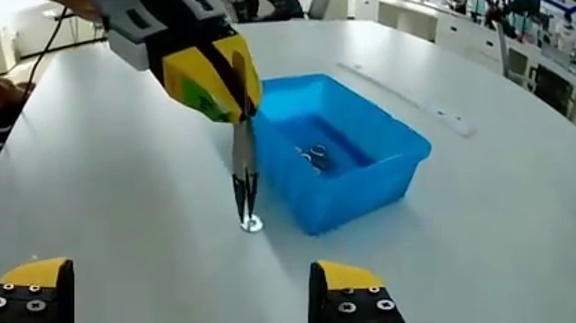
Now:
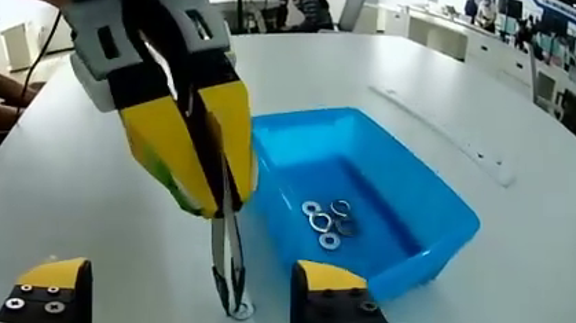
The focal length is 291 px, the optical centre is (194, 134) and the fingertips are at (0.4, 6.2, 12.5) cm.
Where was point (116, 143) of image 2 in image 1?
[111, 124]
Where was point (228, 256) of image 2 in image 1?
[244, 163]
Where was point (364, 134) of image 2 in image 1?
[333, 94]
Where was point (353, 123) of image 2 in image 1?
[323, 85]
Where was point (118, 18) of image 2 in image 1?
[139, 3]
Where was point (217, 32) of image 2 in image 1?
[216, 6]
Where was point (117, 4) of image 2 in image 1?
out of view
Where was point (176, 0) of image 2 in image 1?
out of view
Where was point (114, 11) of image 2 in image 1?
out of view
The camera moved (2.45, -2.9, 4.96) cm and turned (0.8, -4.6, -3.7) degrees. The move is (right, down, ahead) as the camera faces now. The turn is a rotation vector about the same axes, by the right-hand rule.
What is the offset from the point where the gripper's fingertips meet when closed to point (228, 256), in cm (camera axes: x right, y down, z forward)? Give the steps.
Same point in image 1: (244, 163)
Lens distortion: small
With the camera's turn undone = (244, 163) rotated by (-0.8, 4.6, 3.7) degrees = (266, 172)
Parallax in y = 172 - 256 = -84 px
Pixels from centre = 172 - 134 = 38 px
Depth = (focal length · move down - pixels from centre · move ahead) / parallax = (291 · (-2.9) - 38 · 4.96) / (-84) = (-843.9 - 188.48) / (-84) = -1032.38 / (-84) = 12.3 cm
Right of the camera ≈ 1.6 cm
Down from the camera ≈ 5.5 cm
From the fingertips = (right, down, depth) - fingertips = (1.6, 5.5, 12.3) - (0.4, 6.2, 12.5) = (1.2, -0.7, -0.2) cm
Between the fingers? yes
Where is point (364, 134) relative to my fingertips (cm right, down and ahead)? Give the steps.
Same point in image 1: (333, 94)
Lens distortion: too large to triangulate
Depth ≈ 22.8 cm
Right of the camera ≈ 15.2 cm
Down from the camera ≈ 0.0 cm
From the fingertips = (right, down, depth) - fingertips = (15.2, 0.0, 22.8) - (0.4, 6.2, 12.5) = (14.8, -6.2, 10.3) cm
Between the fingers? no
